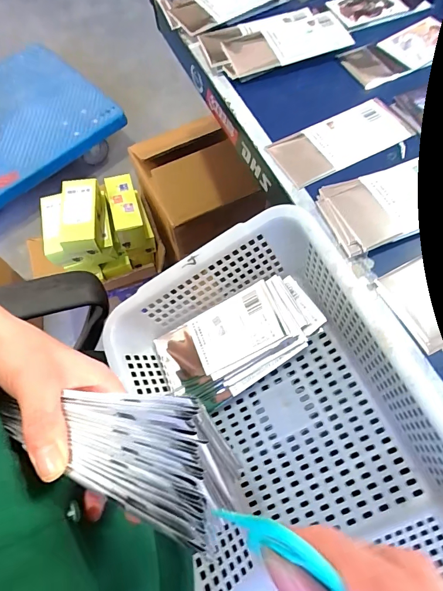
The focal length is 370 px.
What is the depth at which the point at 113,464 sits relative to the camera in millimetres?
197

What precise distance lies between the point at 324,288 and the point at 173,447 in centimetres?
25.7

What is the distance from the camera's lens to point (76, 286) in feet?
1.473

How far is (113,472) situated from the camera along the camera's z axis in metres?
0.196

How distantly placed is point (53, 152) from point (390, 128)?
1.231 metres

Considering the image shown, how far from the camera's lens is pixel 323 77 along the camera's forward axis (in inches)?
17.98

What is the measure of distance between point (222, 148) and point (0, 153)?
0.949 metres

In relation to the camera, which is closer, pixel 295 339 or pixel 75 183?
pixel 295 339

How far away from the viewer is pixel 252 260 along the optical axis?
0.417 metres

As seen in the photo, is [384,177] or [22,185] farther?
[22,185]

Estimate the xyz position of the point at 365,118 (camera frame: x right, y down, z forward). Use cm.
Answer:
(16.8, -20.6, 42.5)

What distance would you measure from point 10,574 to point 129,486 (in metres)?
0.059

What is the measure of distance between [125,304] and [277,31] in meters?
0.402

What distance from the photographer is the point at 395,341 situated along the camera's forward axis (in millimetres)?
303

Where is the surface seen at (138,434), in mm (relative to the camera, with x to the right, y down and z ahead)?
(-44, 74, 196)

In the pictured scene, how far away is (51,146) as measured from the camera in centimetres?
132.6

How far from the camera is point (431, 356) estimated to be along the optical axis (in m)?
0.301

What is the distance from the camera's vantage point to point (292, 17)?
0.494 metres

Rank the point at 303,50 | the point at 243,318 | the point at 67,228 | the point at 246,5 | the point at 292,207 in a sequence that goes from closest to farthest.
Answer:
the point at 292,207, the point at 243,318, the point at 303,50, the point at 246,5, the point at 67,228

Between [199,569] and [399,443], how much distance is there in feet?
0.735

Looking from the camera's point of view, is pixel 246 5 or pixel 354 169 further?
pixel 246 5

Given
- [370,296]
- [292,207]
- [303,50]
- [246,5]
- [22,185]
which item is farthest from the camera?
[22,185]

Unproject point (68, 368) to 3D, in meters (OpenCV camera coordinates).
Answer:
(-0.098, 0.047, 0.235)
